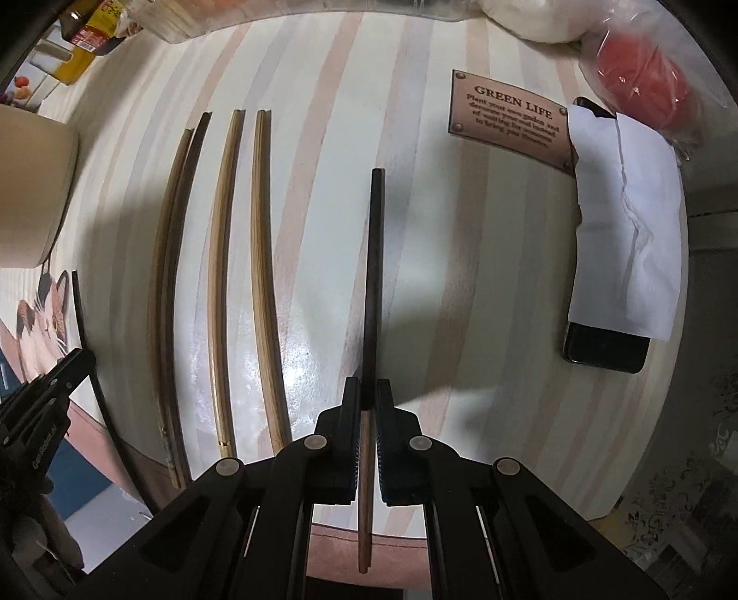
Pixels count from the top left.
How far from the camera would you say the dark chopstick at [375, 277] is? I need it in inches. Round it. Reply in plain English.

The estimated depth of the dark chopstick at [375, 277] from the camera is 5 inches.

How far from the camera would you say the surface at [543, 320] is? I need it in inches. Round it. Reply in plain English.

The estimated depth of the surface at [543, 320] from the camera is 5 inches.

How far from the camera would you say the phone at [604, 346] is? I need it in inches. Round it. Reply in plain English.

The estimated depth of the phone at [604, 346] from the camera is 5 inches.

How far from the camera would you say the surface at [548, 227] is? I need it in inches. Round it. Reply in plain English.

The estimated depth of the surface at [548, 227] from the camera is 5 inches.

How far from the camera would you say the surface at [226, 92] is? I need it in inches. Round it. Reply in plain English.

The estimated depth of the surface at [226, 92] from the camera is 5 inches.

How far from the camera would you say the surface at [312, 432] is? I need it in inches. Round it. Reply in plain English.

The estimated depth of the surface at [312, 432] from the camera is 6 inches.

